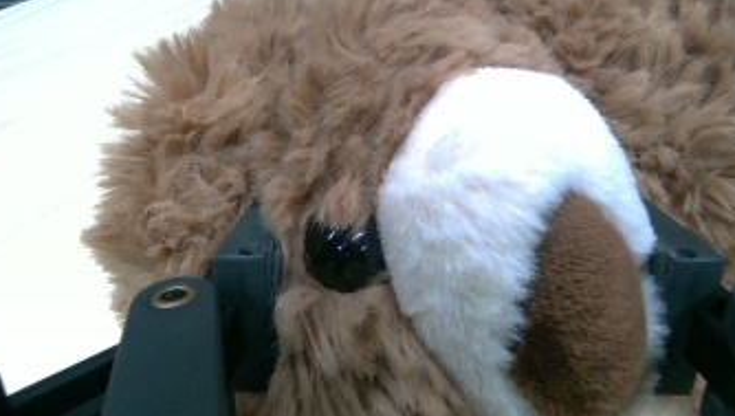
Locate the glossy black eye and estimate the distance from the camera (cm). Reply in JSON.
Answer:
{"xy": [342, 254], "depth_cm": 8.4}

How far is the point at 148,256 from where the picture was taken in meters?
0.10

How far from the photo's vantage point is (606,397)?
2.59 inches

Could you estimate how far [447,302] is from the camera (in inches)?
2.97

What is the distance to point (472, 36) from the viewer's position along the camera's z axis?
0.312 ft

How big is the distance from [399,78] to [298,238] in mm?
36

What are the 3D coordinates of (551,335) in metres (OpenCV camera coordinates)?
(0.027, 0.019, 0.068)

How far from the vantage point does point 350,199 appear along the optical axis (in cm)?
8.6

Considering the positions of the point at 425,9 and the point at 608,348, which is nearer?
the point at 608,348

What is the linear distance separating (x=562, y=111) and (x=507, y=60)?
2.0 centimetres

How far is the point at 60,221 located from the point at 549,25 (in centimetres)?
20.0

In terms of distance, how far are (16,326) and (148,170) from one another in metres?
0.12

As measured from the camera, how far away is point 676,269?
7.2cm

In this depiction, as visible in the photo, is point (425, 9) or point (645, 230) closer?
point (645, 230)

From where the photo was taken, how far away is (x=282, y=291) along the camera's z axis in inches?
3.36

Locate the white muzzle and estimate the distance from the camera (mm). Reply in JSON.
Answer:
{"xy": [509, 196], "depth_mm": 72}

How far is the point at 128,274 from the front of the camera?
0.332 ft

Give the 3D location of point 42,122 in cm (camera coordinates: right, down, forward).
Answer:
(-15.6, -4.2, 24.0)

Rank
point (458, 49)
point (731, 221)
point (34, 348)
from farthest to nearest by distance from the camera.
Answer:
point (34, 348), point (731, 221), point (458, 49)
